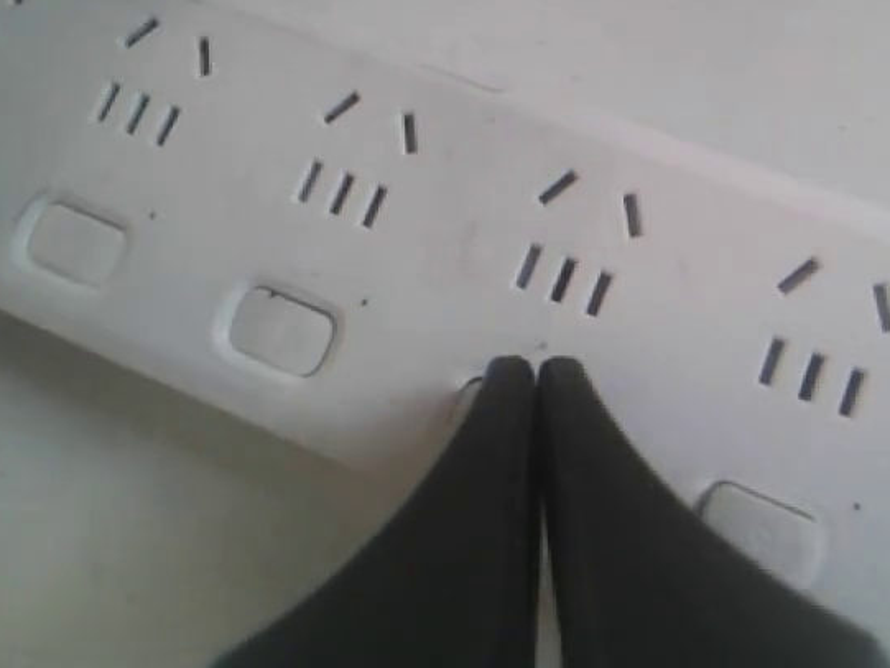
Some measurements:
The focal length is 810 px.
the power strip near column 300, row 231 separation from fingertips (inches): 2
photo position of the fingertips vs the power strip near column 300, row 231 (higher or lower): lower
